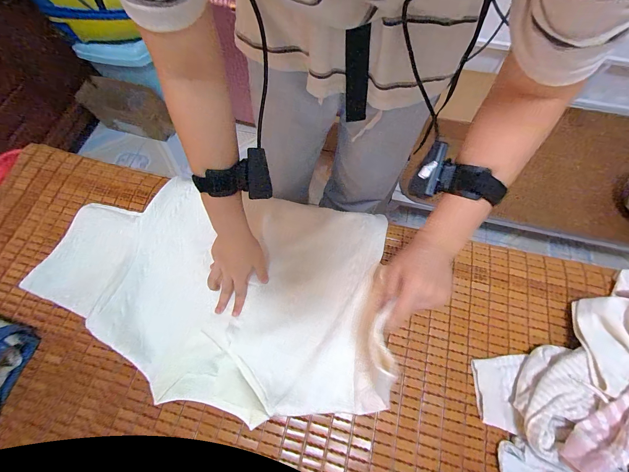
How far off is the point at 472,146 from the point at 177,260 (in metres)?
0.516

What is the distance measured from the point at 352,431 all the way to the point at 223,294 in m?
0.293

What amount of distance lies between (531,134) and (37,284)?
0.752 metres

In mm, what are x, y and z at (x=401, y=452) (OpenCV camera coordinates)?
(127, 316, 410)

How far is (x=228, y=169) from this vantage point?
371 mm

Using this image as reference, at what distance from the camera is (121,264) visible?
51.7 cm

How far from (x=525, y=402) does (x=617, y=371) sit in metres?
0.132

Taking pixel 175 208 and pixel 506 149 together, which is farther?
pixel 175 208

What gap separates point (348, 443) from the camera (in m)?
0.414

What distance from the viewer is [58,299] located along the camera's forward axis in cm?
47.3

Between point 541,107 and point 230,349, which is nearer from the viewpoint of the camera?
point 541,107

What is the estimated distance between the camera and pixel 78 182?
1.967 feet

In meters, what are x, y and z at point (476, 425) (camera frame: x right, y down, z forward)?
(0.243, 0.284, 0.420)

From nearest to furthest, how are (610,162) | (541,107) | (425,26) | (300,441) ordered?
(541,107) → (425,26) → (300,441) → (610,162)

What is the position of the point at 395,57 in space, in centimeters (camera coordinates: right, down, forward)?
(10.3, -22.7, 35.8)

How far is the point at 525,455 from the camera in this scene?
0.388 meters

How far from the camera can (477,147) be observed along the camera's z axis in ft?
1.052

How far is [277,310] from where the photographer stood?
1.599ft

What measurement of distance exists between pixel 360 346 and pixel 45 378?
0.517 meters

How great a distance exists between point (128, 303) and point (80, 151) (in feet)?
4.075

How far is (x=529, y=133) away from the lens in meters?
0.292

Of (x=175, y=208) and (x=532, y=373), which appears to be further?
(x=175, y=208)

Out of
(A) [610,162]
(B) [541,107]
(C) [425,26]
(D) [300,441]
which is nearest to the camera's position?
(B) [541,107]
